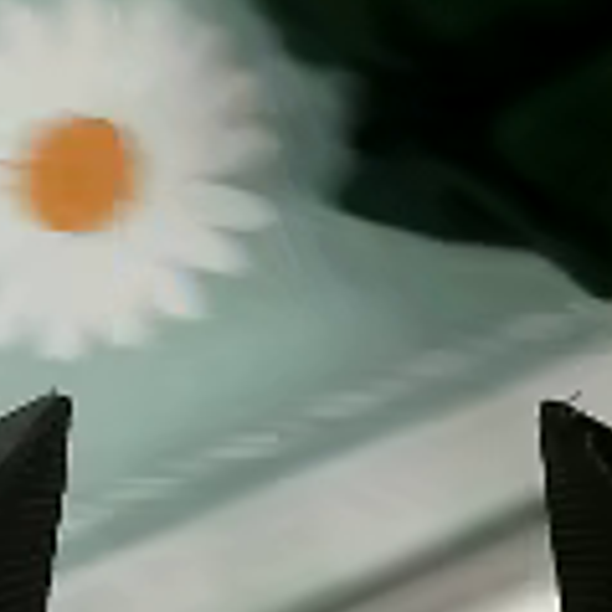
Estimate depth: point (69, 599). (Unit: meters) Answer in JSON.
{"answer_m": 0.426}

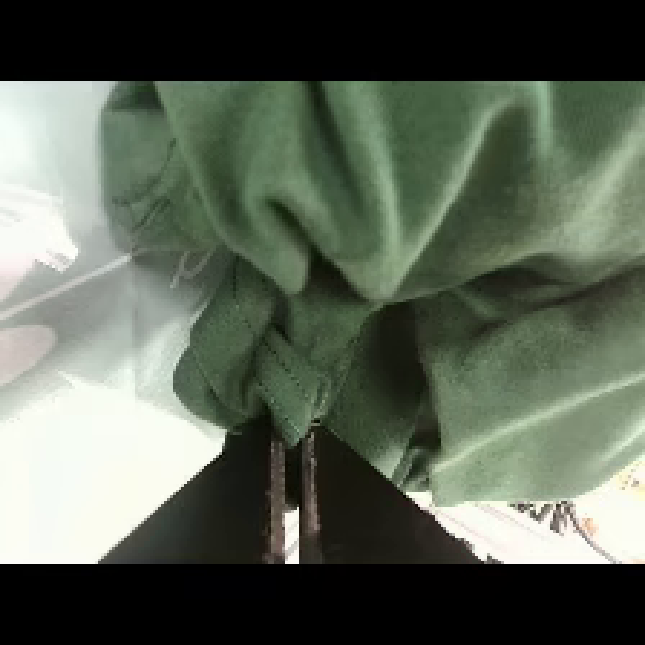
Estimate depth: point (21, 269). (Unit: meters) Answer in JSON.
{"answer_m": 0.121}

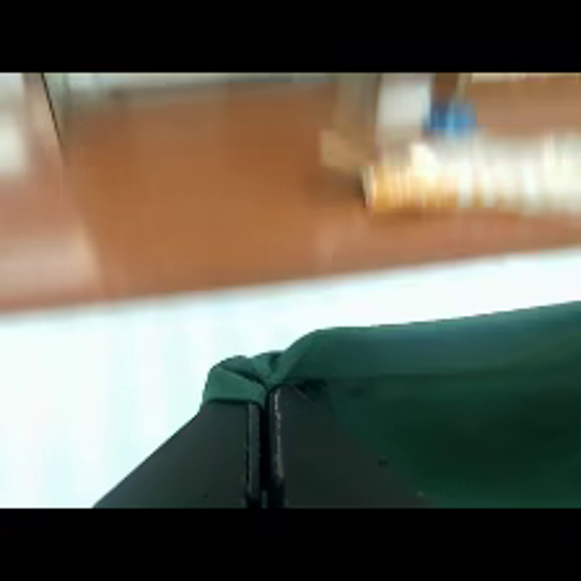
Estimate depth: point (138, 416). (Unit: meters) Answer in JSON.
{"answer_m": 0.778}

